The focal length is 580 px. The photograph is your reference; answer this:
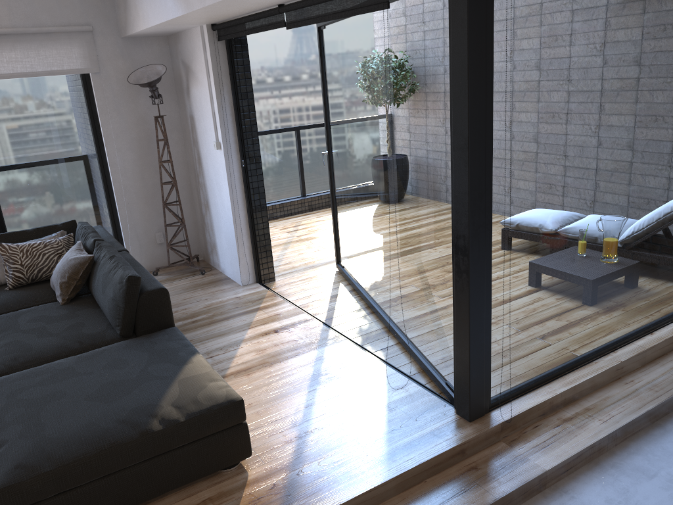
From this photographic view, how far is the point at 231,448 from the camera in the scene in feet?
8.48

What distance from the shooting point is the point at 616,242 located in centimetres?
320

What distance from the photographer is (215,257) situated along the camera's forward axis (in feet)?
17.5

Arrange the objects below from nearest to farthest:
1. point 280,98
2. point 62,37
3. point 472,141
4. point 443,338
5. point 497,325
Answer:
1. point 472,141
2. point 497,325
3. point 443,338
4. point 62,37
5. point 280,98

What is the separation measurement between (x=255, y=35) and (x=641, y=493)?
41355mm

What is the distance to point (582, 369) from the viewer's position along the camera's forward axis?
127 inches

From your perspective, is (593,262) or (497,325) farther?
(593,262)

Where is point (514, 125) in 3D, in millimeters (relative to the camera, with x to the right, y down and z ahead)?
(791, -600, 2582)

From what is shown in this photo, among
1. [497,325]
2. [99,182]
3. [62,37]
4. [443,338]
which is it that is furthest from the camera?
[99,182]

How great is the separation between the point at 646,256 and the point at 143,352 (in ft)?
9.41

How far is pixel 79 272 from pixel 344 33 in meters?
2.37

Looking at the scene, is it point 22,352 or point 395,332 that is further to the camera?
point 395,332

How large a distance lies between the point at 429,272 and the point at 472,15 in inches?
52.0

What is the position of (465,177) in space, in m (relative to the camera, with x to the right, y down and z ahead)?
(0.55, -0.36, 2.47)

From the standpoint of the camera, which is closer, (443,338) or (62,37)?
(443,338)

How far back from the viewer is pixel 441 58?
2579 mm

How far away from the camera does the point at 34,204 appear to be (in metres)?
4.91

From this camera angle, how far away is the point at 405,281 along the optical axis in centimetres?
351

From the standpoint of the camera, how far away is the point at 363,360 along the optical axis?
11.5 ft

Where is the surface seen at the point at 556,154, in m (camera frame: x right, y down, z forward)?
(1.05, -0.51, 2.77)

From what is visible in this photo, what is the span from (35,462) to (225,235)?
2.94 meters

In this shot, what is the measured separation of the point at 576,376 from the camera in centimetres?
316

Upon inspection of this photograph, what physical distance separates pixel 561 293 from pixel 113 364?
7.60 ft
